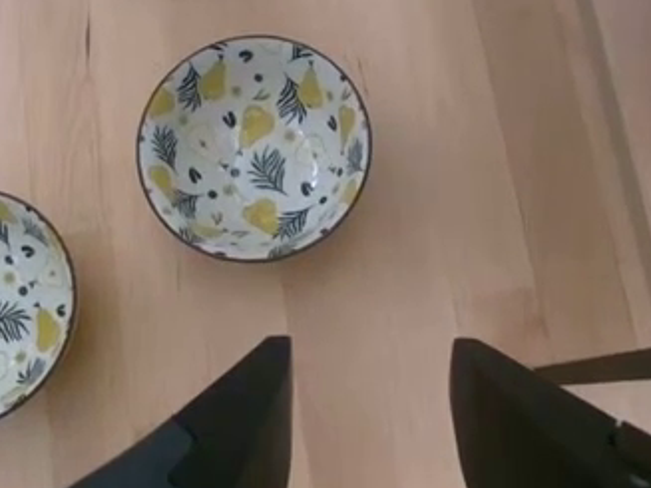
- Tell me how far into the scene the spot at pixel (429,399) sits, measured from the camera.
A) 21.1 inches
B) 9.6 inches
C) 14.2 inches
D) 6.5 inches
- C)
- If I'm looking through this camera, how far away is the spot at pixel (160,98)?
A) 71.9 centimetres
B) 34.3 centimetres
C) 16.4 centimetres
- B)
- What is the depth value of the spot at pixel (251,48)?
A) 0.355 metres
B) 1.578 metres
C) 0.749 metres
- A)
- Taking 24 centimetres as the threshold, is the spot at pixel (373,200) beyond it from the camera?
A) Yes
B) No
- A)
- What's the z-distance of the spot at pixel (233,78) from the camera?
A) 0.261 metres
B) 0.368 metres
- B)
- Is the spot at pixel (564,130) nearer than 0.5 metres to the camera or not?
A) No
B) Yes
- B)
